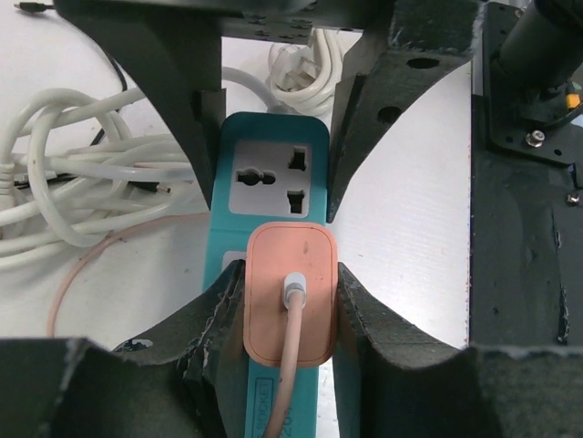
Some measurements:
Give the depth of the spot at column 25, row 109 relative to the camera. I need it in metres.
0.199 m or so.

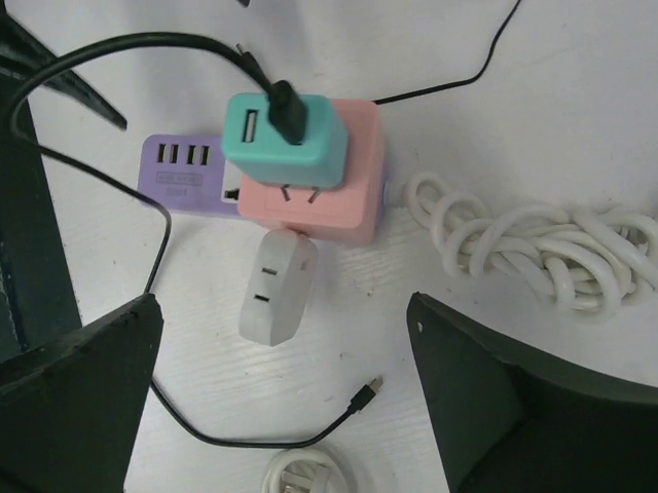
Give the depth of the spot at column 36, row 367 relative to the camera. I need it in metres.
0.081 m or so.

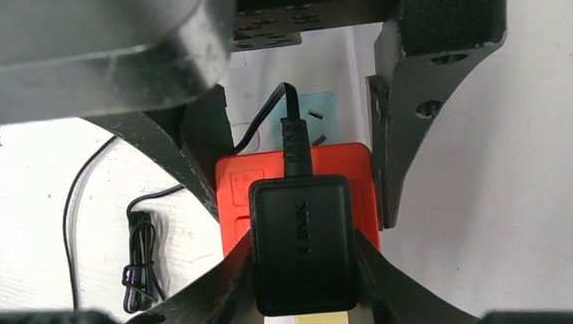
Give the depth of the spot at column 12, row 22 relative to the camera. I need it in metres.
0.045 m or so.

